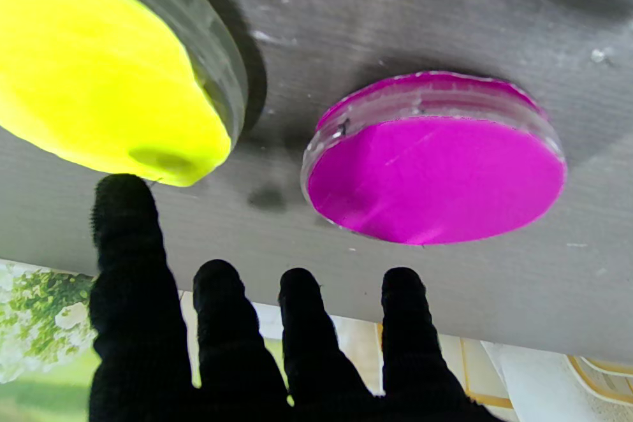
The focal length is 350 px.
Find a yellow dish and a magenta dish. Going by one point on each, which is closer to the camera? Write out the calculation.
Yellow dish: at (58, 71), depth ≈ 8.9 cm
Magenta dish: at (435, 174), depth ≈ 11.3 cm
Compare the depths: 8.9 < 11.3
Answer: yellow dish
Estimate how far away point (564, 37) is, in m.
0.084
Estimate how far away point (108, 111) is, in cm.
10.1
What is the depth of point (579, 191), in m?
0.139
